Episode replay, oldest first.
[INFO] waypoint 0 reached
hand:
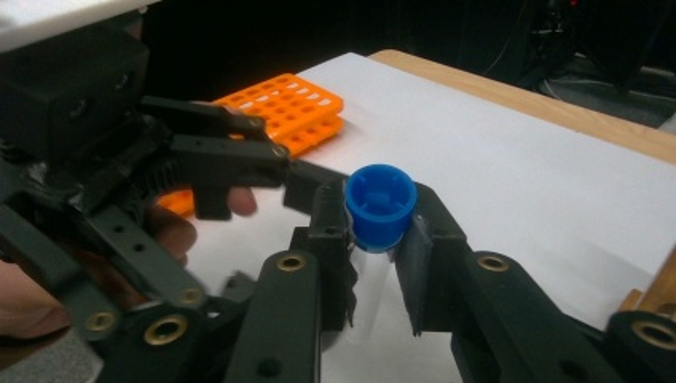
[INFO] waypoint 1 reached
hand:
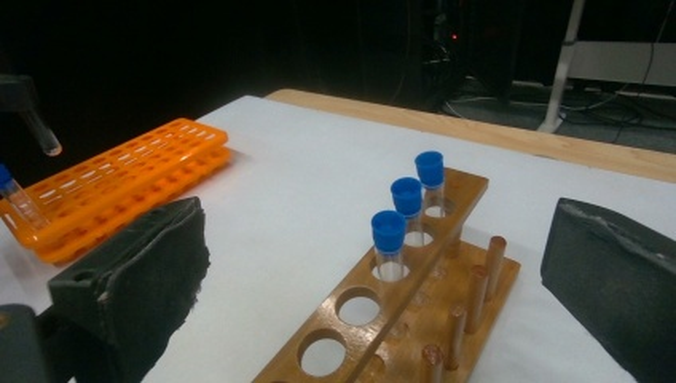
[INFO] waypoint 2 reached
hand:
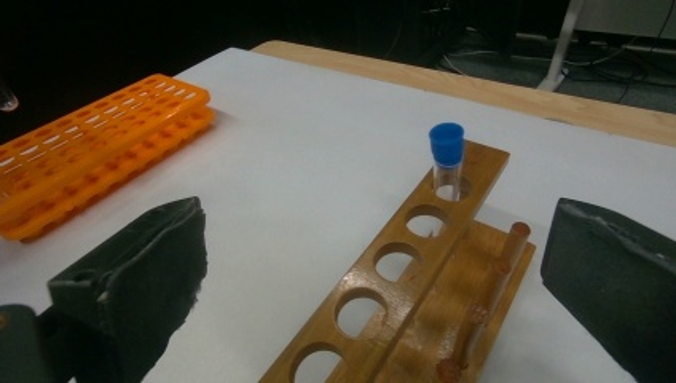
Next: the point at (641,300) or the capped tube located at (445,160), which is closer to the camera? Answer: The point at (641,300).
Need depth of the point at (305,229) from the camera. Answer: Approximately 11.8 inches.
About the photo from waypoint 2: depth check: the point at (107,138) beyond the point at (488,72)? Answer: No.
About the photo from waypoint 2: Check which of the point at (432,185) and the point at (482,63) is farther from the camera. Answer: The point at (482,63).
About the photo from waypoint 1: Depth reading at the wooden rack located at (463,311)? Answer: Approximately 7.0 inches.
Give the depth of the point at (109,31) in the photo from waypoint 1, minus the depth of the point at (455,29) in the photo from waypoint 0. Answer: -21.7 inches.
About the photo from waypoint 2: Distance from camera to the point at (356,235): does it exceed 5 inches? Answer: Yes.
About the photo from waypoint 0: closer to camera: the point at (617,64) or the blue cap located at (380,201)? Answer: The blue cap located at (380,201).
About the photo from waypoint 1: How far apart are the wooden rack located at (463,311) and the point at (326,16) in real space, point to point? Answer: Approximately 64.9 inches.
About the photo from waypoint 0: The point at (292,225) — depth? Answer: Approximately 12.8 inches.
